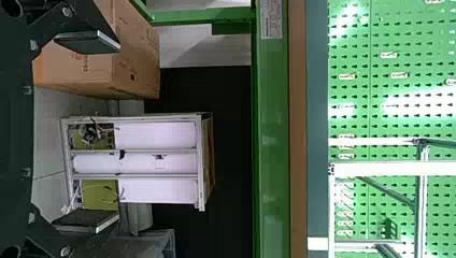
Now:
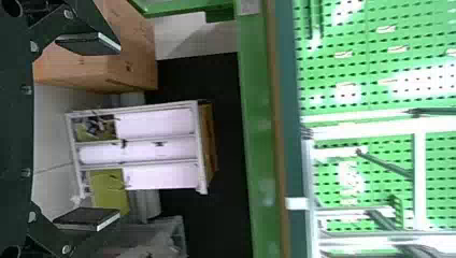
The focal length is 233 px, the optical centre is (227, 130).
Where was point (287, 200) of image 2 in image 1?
[308, 240]
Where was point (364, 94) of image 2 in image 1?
[364, 116]
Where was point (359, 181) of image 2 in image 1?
[356, 202]
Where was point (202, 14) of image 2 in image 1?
[209, 26]
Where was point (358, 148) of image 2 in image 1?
hidden
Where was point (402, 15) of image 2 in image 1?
[404, 43]
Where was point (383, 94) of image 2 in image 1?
[383, 117]
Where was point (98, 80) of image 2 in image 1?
[100, 87]
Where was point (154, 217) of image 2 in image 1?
[145, 230]
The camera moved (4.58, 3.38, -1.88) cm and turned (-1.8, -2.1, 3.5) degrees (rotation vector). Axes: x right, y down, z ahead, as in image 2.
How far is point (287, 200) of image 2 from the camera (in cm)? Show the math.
Match in image 1: (308, 240)
Lens distortion: small
Without the rotation = (308, 240) rotated by (1.8, 2.1, -3.5) degrees = (323, 227)
Disparity in x = 323 - 287 = 36 px
Pixels from centre = 323 - 227 = 96 px
Depth = (focal length * move right - pixels from centre * move ahead) / disparity = (233 * 4.58 - 96 * (-1.88)) / 36 = (1067.14 - (-180.48)) / 36 = 1247.62 / 36 = 34.7 cm
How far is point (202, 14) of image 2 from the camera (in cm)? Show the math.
Match in image 1: (209, 26)
Lens distortion: small
Without the rotation = (209, 26) rotated by (1.8, 2.1, -3.5) degrees = (211, 18)
Disparity in x = 211 - 202 = 9 px, too small to triangulate
Depth ~ 132.5 cm
